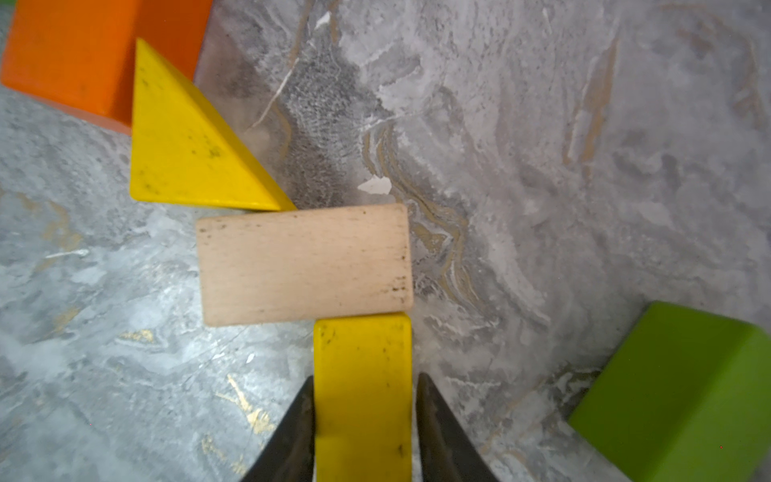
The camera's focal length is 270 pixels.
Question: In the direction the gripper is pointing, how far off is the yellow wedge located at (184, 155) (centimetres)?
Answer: 1.2 cm

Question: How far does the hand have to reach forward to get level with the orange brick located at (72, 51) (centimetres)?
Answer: 2.0 cm

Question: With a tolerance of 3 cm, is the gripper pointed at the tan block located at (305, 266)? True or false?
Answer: false

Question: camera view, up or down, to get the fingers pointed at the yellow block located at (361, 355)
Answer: up

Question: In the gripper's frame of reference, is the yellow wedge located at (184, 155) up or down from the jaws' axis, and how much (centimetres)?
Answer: 7.4 cm up

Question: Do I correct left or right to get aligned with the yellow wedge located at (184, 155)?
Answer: left

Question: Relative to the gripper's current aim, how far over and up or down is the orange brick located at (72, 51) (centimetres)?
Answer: 7.9 cm left / 9.7 cm up

